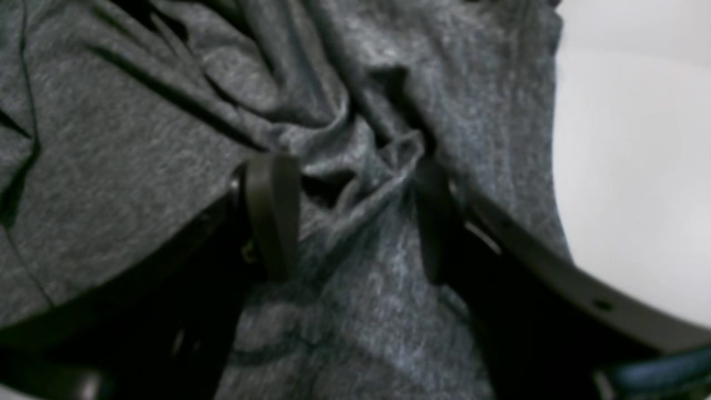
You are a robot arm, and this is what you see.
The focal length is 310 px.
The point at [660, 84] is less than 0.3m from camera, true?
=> yep
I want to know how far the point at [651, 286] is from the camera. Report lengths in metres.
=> 0.137m
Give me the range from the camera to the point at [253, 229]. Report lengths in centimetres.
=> 8.3cm
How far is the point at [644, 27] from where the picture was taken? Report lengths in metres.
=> 0.168m
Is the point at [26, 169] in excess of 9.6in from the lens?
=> nope
